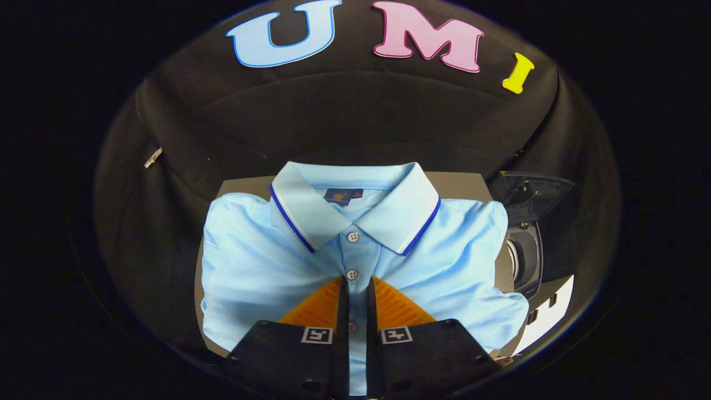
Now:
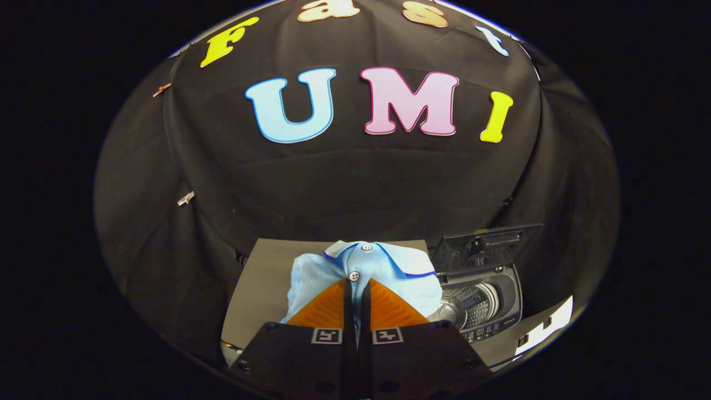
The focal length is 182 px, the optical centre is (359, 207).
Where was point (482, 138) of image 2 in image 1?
[504, 85]
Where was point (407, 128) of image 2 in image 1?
[426, 56]
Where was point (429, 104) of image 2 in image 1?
[452, 40]
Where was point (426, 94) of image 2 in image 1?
[449, 33]
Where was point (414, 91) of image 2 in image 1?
[436, 27]
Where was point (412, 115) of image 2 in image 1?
[433, 46]
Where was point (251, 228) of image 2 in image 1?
[228, 173]
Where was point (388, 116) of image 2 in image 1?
[404, 42]
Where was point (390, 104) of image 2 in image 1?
[407, 32]
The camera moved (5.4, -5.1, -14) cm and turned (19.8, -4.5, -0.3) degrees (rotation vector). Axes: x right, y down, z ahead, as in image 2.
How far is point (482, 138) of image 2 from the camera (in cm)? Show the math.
In image 1: (504, 85)
Lens distortion: too large to triangulate
Depth by eye ~ 61.2 cm
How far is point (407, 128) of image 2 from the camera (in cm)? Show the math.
In image 1: (426, 56)
Lens distortion: too large to triangulate
Depth by eye ~ 59.8 cm
